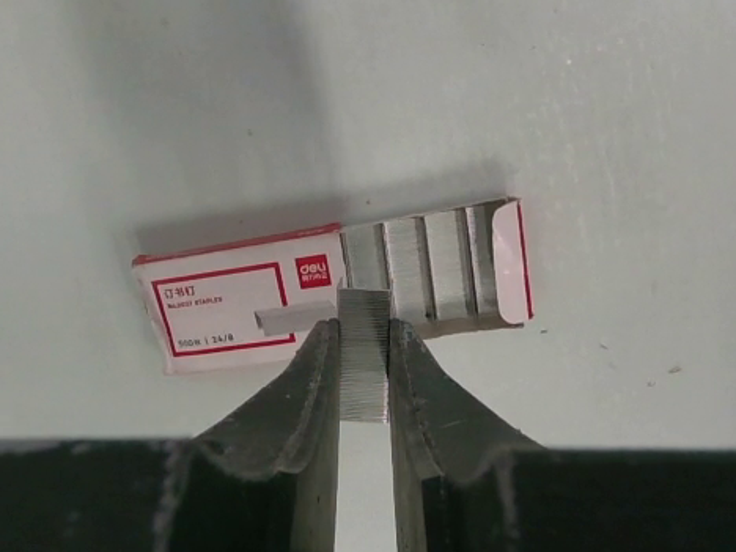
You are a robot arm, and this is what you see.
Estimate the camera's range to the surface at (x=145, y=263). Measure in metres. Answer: 0.197
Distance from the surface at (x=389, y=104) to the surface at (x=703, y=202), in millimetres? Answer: 98
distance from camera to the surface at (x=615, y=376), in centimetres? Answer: 19.8
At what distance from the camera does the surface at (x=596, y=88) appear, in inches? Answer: 6.9
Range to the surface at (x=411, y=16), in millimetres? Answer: 175
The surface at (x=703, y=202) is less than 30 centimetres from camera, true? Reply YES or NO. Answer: YES.
